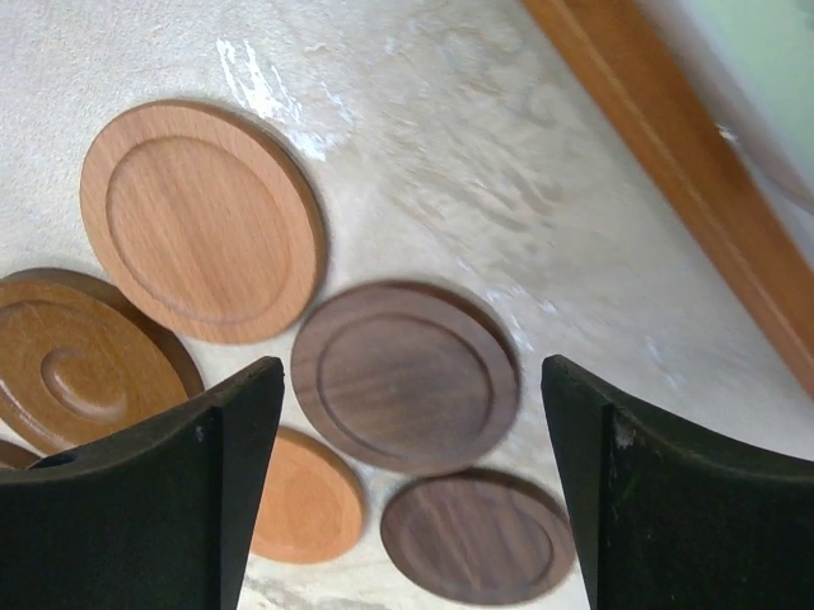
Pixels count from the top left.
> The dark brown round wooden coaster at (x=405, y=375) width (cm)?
8.9cm
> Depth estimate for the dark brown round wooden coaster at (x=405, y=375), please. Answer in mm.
190mm
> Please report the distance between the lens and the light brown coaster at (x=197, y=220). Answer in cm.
17.3cm
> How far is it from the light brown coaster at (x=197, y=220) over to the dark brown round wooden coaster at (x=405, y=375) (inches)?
3.6in
